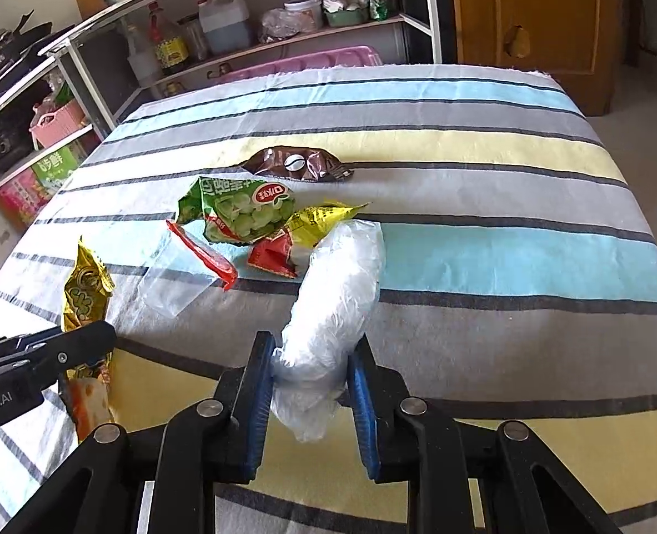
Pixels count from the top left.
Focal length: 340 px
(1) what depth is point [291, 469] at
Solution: Around 0.12 m.
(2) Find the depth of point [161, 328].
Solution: 0.17 m or so.
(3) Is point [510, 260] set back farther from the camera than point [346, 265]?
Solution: Yes.
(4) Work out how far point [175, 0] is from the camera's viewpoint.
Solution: It's about 0.84 m away.
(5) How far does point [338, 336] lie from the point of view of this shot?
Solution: Roughly 0.10 m from the viewpoint.
